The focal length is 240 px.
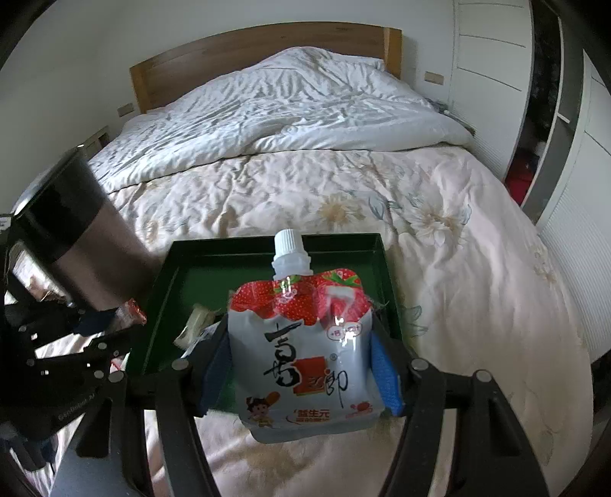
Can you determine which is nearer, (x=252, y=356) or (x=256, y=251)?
(x=252, y=356)

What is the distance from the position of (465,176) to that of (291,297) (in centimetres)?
55.8

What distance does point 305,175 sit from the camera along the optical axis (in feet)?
1.557

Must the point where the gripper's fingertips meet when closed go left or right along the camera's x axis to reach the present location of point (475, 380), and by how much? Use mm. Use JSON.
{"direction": "right", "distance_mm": 65}

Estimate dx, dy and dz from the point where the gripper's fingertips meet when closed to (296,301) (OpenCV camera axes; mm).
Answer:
(-2, -15, -19)

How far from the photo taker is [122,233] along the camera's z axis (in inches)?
9.47

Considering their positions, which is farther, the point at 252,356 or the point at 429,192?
the point at 429,192

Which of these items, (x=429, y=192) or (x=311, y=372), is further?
(x=429, y=192)

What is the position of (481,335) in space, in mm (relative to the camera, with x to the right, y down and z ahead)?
(226, 98, 213)

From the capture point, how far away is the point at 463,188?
15.67 inches

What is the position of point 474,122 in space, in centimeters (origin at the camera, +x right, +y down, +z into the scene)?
(118.2, -89.6, 105.7)

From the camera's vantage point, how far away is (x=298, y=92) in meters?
0.877

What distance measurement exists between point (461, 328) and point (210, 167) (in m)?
0.613

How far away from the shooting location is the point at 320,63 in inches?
35.07

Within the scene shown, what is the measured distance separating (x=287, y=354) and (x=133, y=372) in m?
0.236

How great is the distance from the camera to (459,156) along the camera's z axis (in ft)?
1.706

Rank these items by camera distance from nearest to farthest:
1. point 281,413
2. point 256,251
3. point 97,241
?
point 281,413 < point 97,241 < point 256,251

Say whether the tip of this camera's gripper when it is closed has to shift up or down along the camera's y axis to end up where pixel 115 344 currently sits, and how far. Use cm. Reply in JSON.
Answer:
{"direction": "down", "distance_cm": 2.7}

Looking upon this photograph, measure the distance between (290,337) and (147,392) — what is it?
66 millimetres

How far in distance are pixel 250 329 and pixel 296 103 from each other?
3.089ft

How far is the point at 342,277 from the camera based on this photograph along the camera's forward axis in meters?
0.119

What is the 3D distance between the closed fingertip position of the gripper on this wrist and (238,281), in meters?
0.193

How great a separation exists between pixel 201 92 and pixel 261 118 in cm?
71.7

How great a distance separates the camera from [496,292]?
24.8 cm

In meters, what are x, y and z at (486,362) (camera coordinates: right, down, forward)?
(0.222, 0.126, 0.190)

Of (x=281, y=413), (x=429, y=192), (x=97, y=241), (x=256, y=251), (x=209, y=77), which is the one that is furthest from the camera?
(x=209, y=77)

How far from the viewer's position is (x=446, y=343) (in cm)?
20.9
